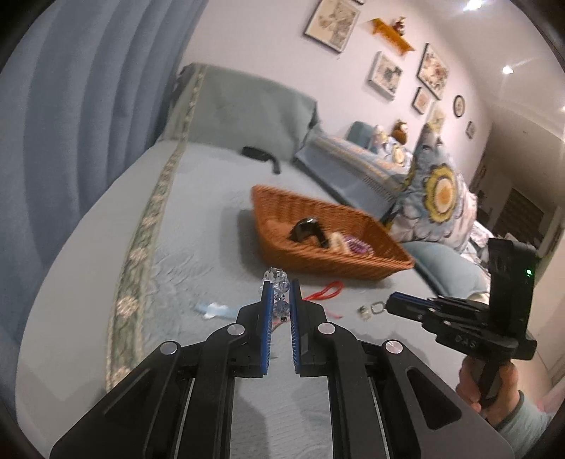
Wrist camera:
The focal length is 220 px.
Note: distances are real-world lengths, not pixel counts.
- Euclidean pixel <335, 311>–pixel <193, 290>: 7 inches
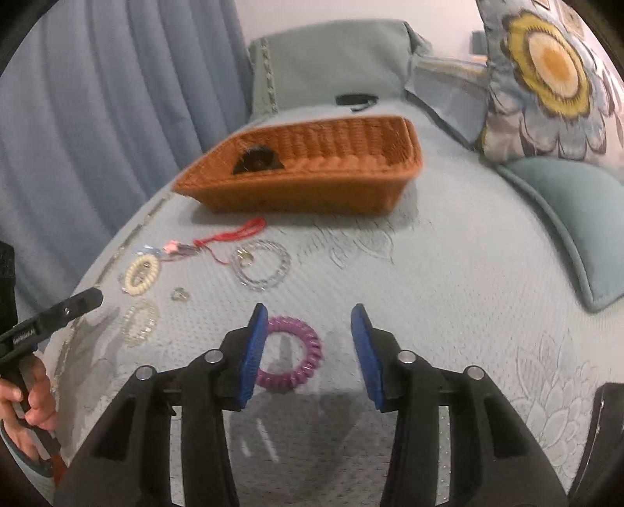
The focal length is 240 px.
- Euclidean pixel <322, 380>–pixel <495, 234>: 9 inches
